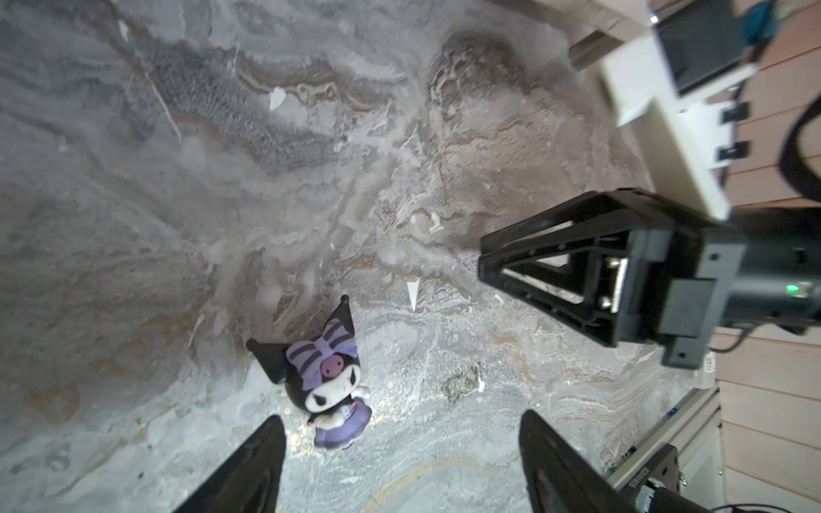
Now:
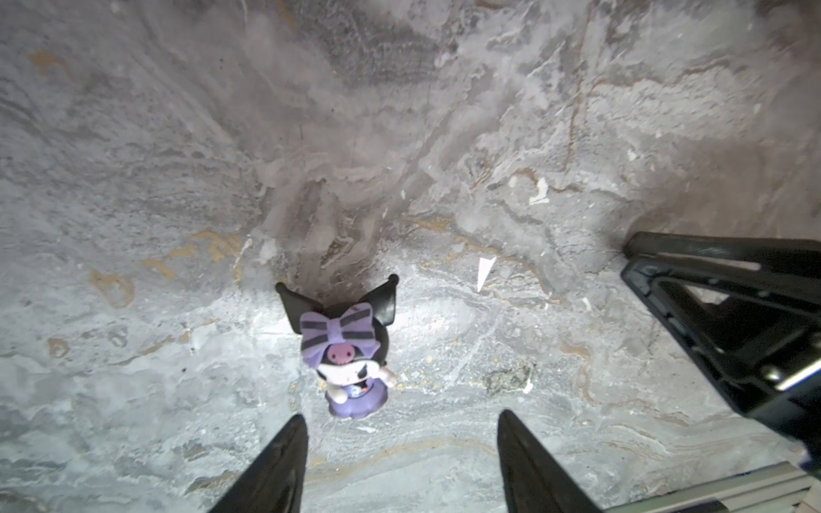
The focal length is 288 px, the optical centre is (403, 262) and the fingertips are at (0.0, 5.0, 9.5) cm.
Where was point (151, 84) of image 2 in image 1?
[97, 201]
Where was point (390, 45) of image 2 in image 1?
[298, 143]
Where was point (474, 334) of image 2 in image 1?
[422, 349]
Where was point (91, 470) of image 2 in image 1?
out of view
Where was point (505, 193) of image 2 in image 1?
[410, 228]
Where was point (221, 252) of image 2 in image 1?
[174, 334]
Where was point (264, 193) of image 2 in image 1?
[211, 271]
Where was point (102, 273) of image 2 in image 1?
[41, 389]
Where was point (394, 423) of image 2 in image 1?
[374, 463]
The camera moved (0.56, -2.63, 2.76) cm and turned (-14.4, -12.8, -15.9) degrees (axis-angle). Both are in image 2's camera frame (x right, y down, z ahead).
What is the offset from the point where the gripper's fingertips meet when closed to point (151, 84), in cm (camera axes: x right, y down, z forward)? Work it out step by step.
Match in image 1: (97, 201)
Lens distortion: small
Corrected for the turn = (97, 201) rotated by (14.4, 12.8, 15.9) degrees = (218, 69)
Shift in x = 218 - 151 = 67 px
Pixels from centre = 218 - 403 = -185 px
Depth = (focal length * move right - pixels from centre * move ahead) / shift = (288 * 0.56 - (-185) * 2.76) / 67 = (161.28 - (-510.6)) / 67 = 671.88 / 67 = 10.0 cm
Right of the camera ~ -8.8 cm
Down from the camera ~ -5.8 cm
From the fingertips = (right, down, depth) - fingertips = (-8.8, -5.8, 10.0) - (0.0, 5.0, 9.5) = (-8.8, -10.8, 0.5) cm
Between the fingers? no
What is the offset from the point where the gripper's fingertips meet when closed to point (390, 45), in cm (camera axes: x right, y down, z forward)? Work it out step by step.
Match in image 1: (298, 143)
Lens distortion: small, but non-square pixels can throw off triangulation
Estimated depth ~ 11.7 cm
Right of the camera ~ -0.5 cm
Down from the camera ~ -8.3 cm
From the fingertips = (right, down, depth) - fingertips = (-0.5, -8.3, 11.7) - (0.0, 5.0, 9.5) = (-0.5, -13.3, 2.2) cm
Between the fingers? no
